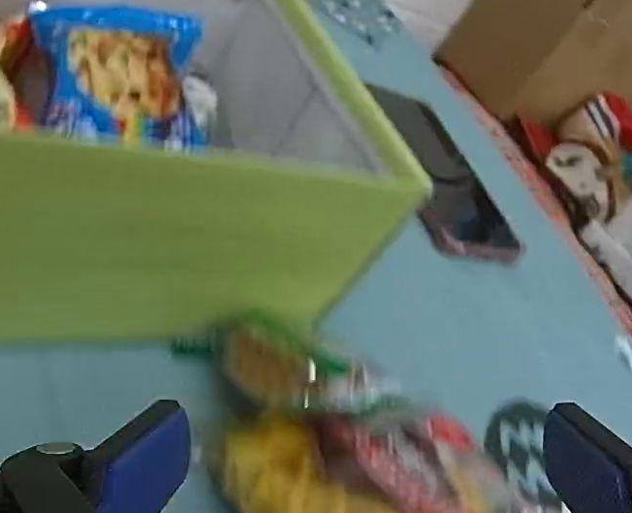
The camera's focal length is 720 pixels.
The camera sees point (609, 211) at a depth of 822 mm.
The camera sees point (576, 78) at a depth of 856 mm.
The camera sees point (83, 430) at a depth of 225 mm.
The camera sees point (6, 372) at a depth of 223 mm.
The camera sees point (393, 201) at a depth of 256 mm.
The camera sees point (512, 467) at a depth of 323 mm.
